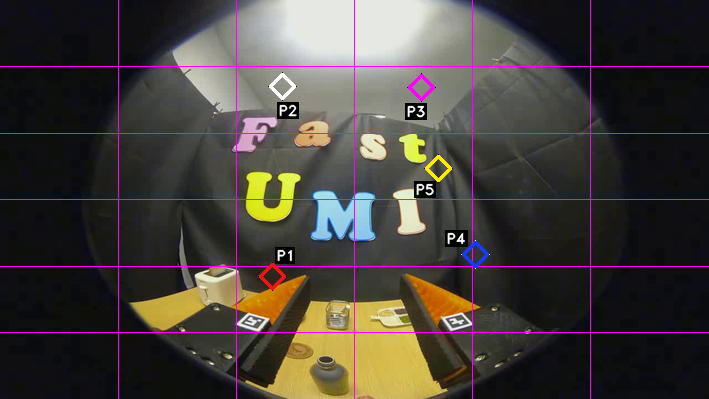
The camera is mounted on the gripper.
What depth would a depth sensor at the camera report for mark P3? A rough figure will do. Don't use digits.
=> One hundred fifty-eight centimetres
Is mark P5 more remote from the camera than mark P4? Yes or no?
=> Yes
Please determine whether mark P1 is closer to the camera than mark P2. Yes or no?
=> Yes
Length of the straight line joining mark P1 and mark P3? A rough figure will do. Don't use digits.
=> Two hundred forty-seven centimetres
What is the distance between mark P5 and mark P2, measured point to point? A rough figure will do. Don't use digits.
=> Two hundred thirty-four centimetres
